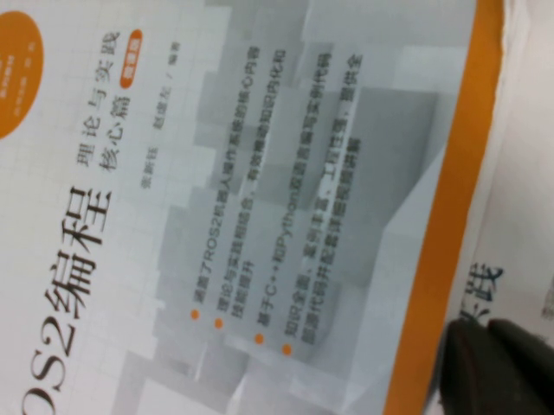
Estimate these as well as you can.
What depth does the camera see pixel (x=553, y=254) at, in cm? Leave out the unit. 12.5
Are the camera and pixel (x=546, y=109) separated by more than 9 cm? yes
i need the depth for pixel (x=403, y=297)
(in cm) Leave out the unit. 11.5
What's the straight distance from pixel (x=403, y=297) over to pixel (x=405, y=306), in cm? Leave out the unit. 0.2
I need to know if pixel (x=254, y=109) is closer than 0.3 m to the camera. yes
